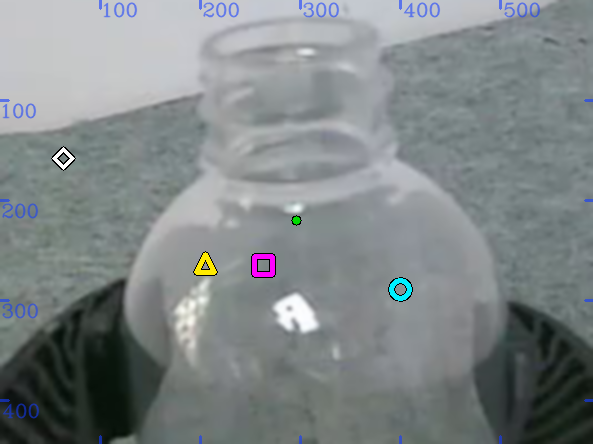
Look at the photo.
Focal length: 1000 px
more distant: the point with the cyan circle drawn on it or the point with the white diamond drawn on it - the point with the white diamond drawn on it
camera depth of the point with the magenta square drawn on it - 11.4 centimeters
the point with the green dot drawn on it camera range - 11.6 centimeters
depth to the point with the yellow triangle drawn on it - 11.6 centimeters
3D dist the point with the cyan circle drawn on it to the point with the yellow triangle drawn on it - 2.3 centimeters
